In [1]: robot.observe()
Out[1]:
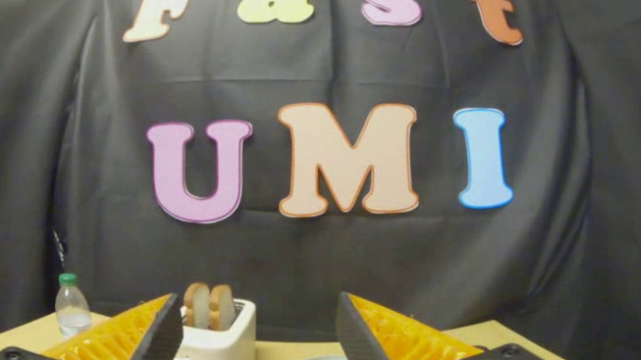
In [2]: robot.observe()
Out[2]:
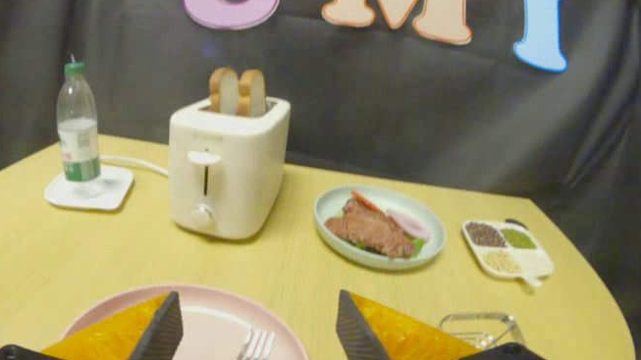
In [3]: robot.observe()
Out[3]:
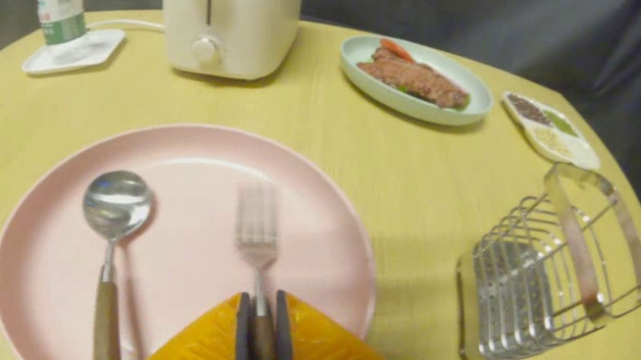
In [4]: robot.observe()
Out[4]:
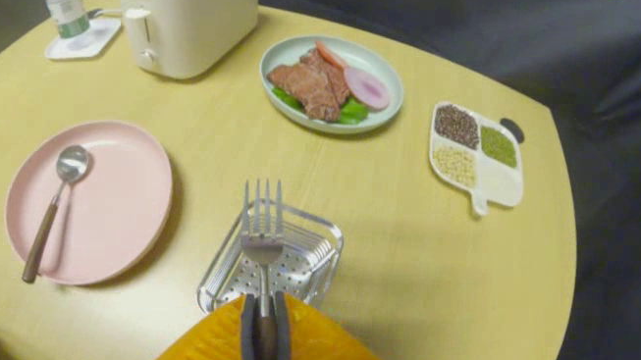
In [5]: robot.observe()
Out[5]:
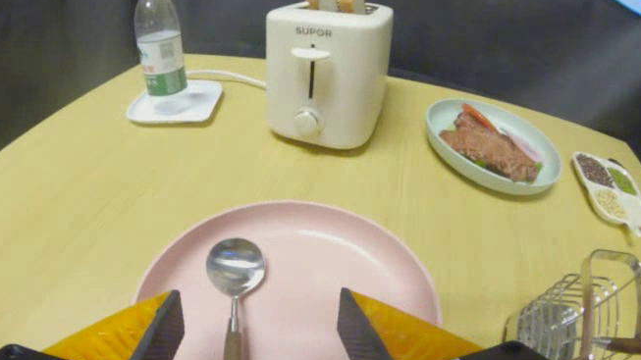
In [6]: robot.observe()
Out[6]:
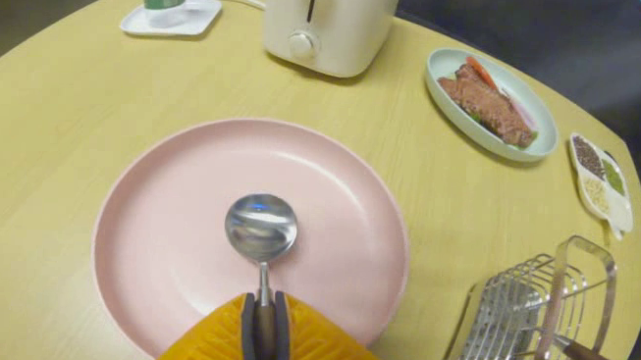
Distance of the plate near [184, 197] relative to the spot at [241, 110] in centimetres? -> around 12.2 cm
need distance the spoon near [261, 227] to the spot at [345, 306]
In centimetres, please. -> around 8.1 cm
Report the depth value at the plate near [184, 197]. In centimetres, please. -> around 21.5 cm
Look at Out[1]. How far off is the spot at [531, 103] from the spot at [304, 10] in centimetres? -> around 75.6 cm
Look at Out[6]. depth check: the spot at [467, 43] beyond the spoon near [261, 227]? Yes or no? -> yes
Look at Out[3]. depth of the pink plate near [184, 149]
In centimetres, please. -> around 21.2 cm
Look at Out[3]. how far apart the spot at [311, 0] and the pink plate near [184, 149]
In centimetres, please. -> around 52.3 cm
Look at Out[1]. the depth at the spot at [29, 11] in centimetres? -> around 54.3 cm
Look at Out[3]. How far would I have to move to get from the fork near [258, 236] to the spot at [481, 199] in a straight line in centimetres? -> around 20.0 cm
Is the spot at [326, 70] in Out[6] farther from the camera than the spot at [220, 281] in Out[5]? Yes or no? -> yes
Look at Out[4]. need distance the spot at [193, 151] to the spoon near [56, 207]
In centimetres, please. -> around 17.6 cm
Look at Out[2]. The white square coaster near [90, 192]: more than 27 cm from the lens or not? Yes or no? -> yes
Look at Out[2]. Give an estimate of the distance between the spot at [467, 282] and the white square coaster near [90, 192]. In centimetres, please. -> around 57.6 cm
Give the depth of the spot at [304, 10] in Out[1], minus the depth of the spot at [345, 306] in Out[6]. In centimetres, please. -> 63.8 cm
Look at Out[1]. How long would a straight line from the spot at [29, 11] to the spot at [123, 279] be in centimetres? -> around 102.5 cm
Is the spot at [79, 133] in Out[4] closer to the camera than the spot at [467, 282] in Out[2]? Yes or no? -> yes
